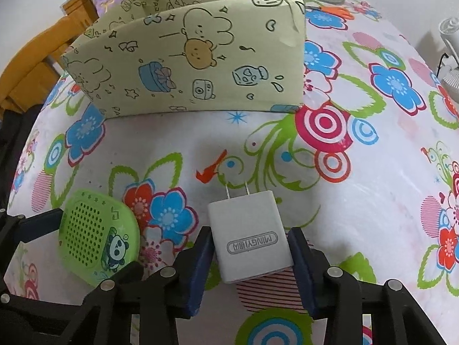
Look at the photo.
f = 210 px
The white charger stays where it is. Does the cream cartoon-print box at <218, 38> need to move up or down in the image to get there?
Down.
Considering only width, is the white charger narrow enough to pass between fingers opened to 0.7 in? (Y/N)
N.
